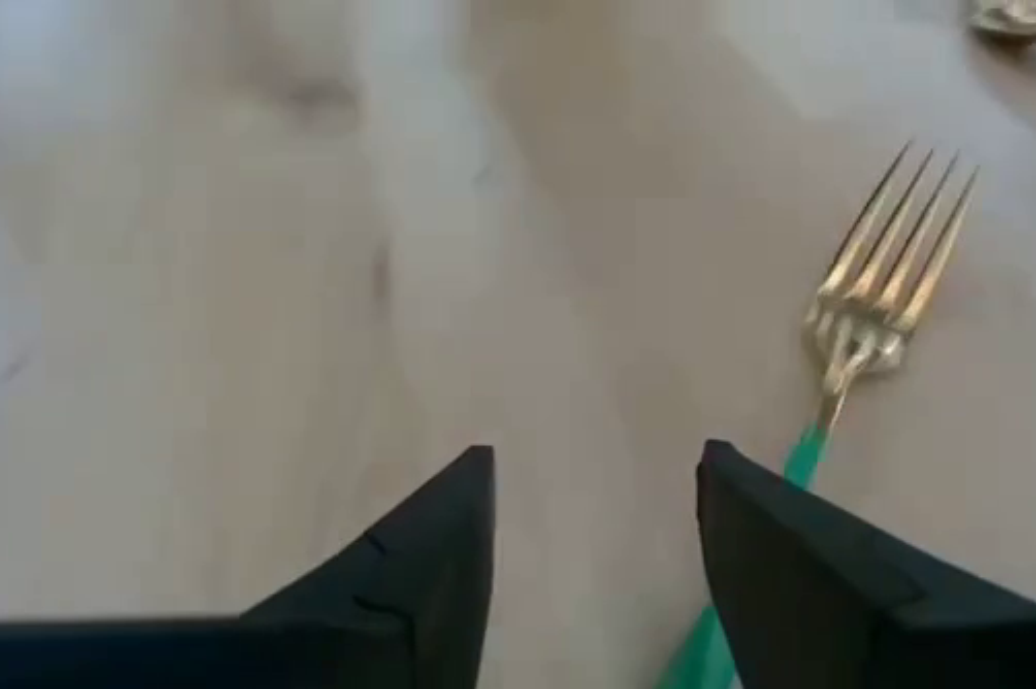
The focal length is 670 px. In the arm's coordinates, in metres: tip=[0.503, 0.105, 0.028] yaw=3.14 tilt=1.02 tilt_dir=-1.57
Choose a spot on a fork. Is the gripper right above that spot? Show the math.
Fork: at (882, 289)
Going straight down, the gripper lands at: (590, 561)
Offset right in the picture ~ 0.082 m
Offset up in the picture ~ 0.074 m
Picture right, in the arm's axes = (cos(yaw), sin(yaw)) = (cos(3.14), sin(3.14)) = (-1.000, 0.002)
Picture up, in the arm's axes = (-sin(yaw), cos(yaw)) = (-0.002, -1.000)
Move = offset right * picture right + offset up * picture up = 0.082 * (-1.000, 0.002) + 0.074 * (-0.002, -1.000) = (-0.082, -0.074) m
New position = tip + move = (0.503, 0.105) + (-0.082, -0.074) = (0.421, 0.031) m
Distance to move = sqrt((-0.082)**2 + (-0.074)**2) = 0.110 m
Lined up (within 0.02 m)? 0.110 >= 0.02, so no
